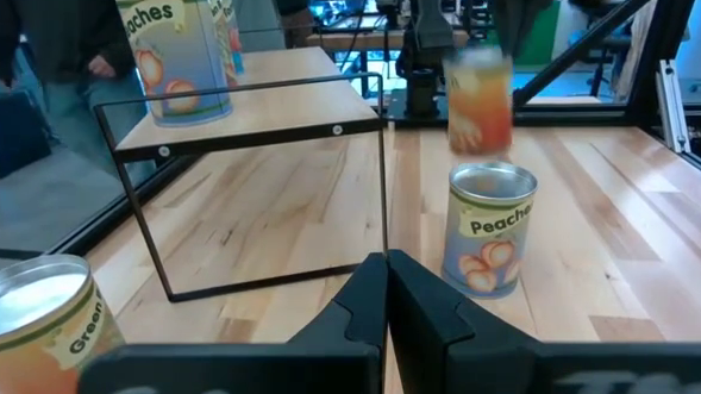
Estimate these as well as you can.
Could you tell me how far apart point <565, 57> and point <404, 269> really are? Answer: 26 inches
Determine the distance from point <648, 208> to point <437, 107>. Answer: 14 inches
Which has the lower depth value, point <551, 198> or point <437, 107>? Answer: point <551, 198>
